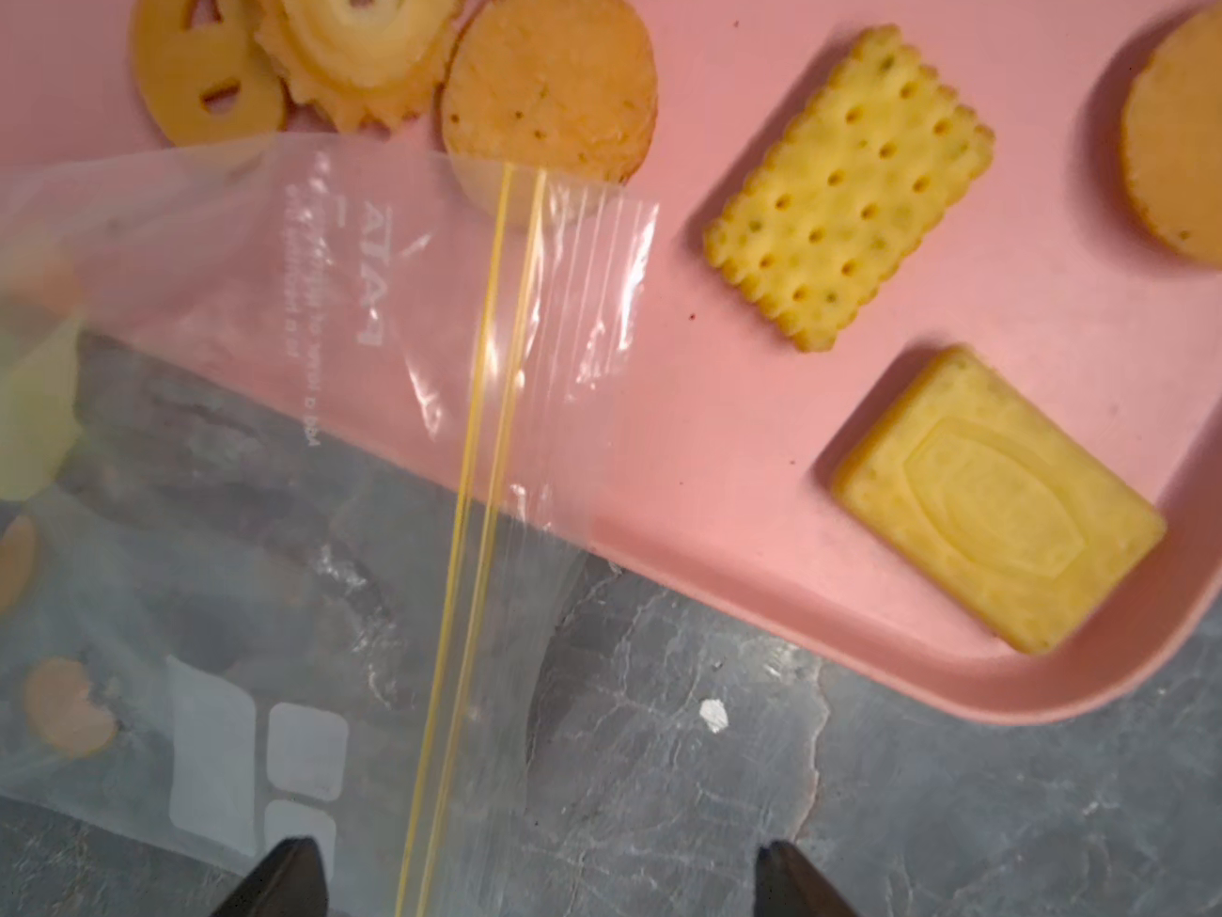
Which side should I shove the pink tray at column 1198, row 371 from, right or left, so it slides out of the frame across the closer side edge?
left
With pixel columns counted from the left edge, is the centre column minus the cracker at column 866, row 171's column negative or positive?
negative
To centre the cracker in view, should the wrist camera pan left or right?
right
